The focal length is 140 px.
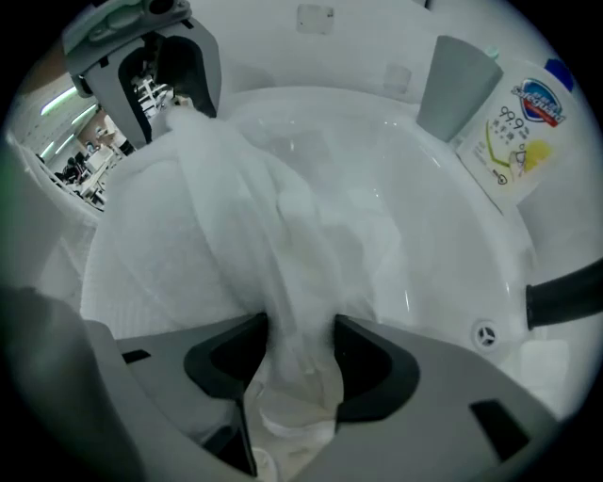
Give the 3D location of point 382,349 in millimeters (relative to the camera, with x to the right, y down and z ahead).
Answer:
(35, 46, 49)

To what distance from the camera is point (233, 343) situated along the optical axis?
53 mm

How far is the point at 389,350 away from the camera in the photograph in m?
0.047

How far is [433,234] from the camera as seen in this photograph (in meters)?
0.113

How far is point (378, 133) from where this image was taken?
0.416 feet

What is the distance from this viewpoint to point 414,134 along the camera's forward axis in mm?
110

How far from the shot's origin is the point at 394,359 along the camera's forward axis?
0.040 meters

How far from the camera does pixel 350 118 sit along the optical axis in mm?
119

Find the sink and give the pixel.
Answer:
(443, 246)

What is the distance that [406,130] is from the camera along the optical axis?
113mm

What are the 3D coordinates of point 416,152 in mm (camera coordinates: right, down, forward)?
(126, -101, 114)
